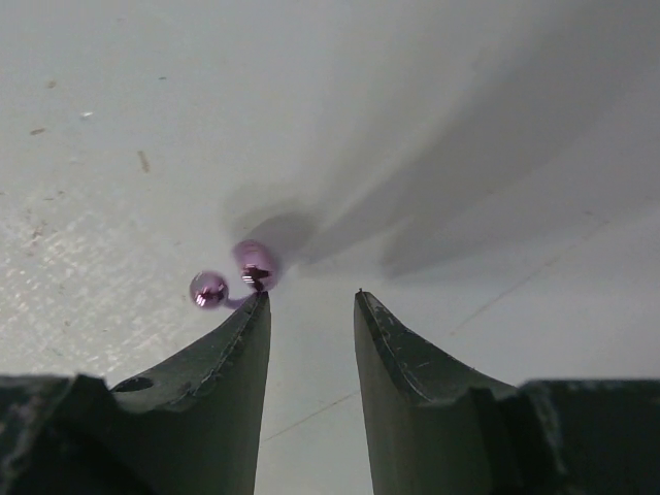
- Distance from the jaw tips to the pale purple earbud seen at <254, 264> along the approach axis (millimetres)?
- Counting only the direction the gripper points, the pale purple earbud seen at <254, 264> is ahead of the jaw tips by 16 mm.
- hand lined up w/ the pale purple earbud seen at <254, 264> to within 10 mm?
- no
